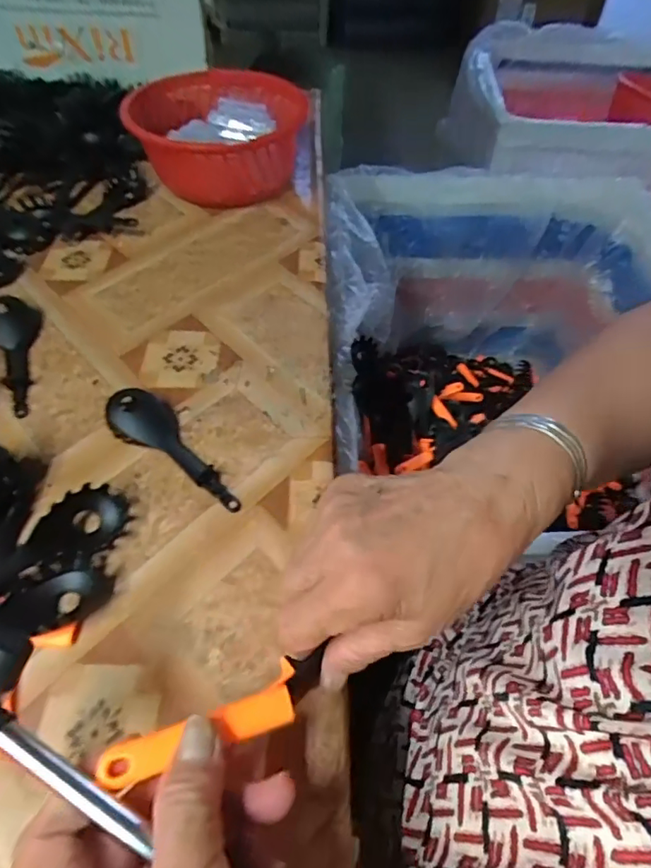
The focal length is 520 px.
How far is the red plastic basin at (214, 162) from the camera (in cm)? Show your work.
Edge pixels: (120, 118), (307, 118)
True size ≈ 20.1 cm
Apparent size = 307 - 120 = 187 px
Depth = focal length × true size / apparent size = 520 × 20.1 / 187 = 55.9 cm
